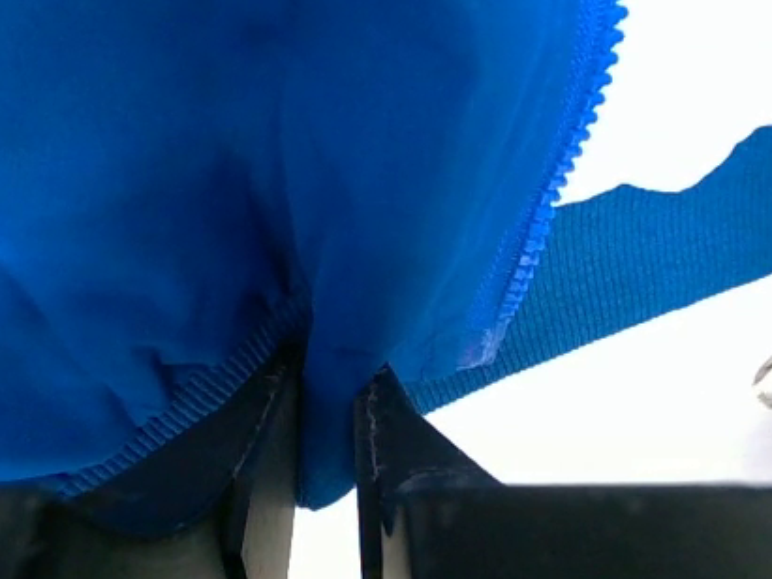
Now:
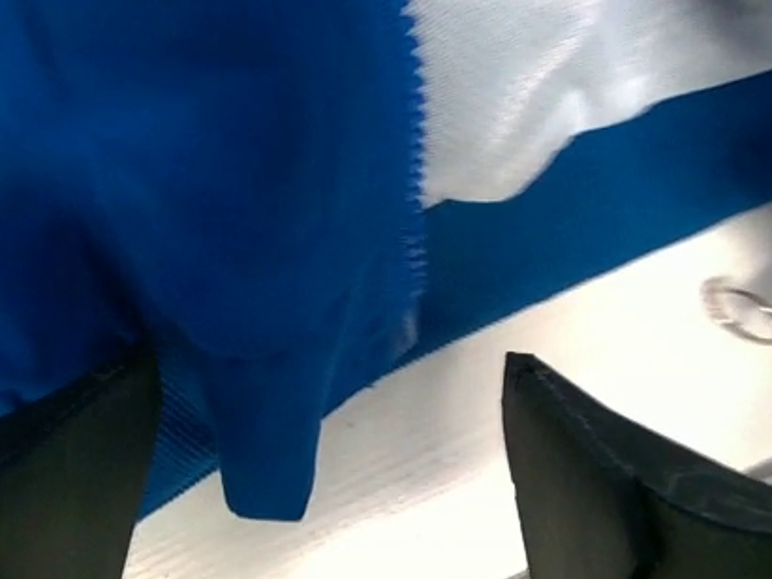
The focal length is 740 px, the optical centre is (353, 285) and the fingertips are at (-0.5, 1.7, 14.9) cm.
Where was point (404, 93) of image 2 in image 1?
[588, 89]
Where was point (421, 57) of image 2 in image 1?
[619, 53]
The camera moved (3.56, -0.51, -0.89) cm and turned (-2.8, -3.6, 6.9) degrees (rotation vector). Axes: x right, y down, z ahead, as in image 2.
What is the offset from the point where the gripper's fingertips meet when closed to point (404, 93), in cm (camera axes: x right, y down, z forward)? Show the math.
Same point in image 1: (588, 89)
Lens distortion: small
Corrected for the turn = (588, 89) rotated by (2.8, 3.6, -6.9) degrees = (616, 14)
Shift in x = 616 - 404 = 212 px
Pixels from centre = 616 - 353 = 263 px
Depth = (focal length · move right - pixels from centre · move ahead) / shift = (740 · 3.56 - 263 · (-0.89)) / 212 = (2634.4 - (-234.07)) / 212 = 2868.47 / 212 = 13.5 cm
Right of the camera = (x - centre x) · depth / focal length = (404 - 353) · 13.5 / 740 = 0.9 cm
Down from the camera = (y - centre y) · depth / focal length = (93 - 285) · 13.5 / 740 = -3.5 cm
From the fingertips = (right, down, depth) - fingertips = (0.9, -3.5, 13.5) - (-0.5, 1.7, 14.9) = (1.4, -5.2, -1.4) cm
Between the fingers? no
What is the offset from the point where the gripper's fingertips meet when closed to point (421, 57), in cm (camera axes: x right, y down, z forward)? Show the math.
Same point in image 1: (619, 53)
Lens distortion: small
Corrected for the turn = (619, 53) rotated by (2.8, 3.6, -6.9) degrees = (644, -28)
Shift in x = 644 - 421 = 223 px
Pixels from centre = 644 - 353 = 291 px
Depth = (focal length · move right - pixels from centre · move ahead) / shift = (740 · 3.56 - 291 · (-0.89)) / 223 = (2634.4 - (-258.99)) / 223 = 2893.39 / 223 = 13.0 cm
Right of the camera = (x - centre x) · depth / focal length = (421 - 353) · 13.0 / 740 = 1.2 cm
Down from the camera = (y - centre y) · depth / focal length = (57 - 285) · 13.0 / 740 = -4.0 cm
From the fingertips = (right, down, depth) - fingertips = (1.2, -4.0, 13.0) - (-0.5, 1.7, 14.9) = (1.7, -5.7, -1.9) cm
Between the fingers? no
